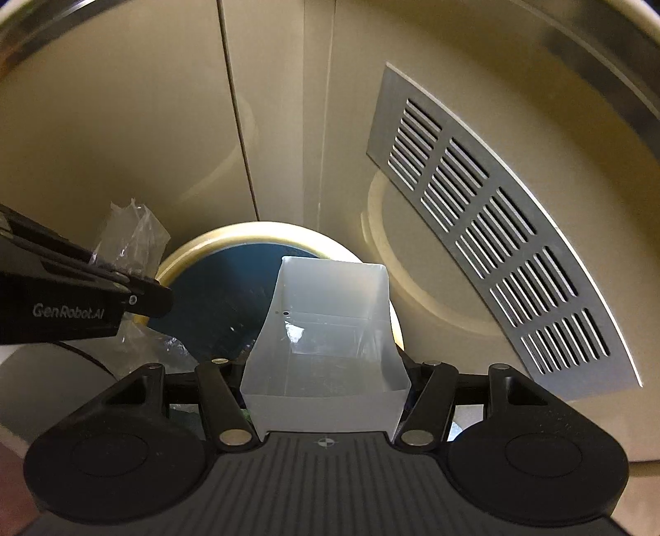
Looking at the point at (473, 338) and the point at (361, 245), the camera sits closer to the point at (473, 338).
From the viewpoint of this photo, the point at (535, 387) is 7.1 cm away.
The point at (550, 102) is at a depth of 7.8 cm.
The point at (202, 35) lies at roughly 15.9 cm from the camera.
The camera sees the point at (408, 226) at a depth of 21.4 cm.
The 3D distance between the point at (361, 245) and the point at (473, 338) comes to 14.6 cm.
Seen from the camera, the point at (122, 107) lies at a depth of 16.7 cm.
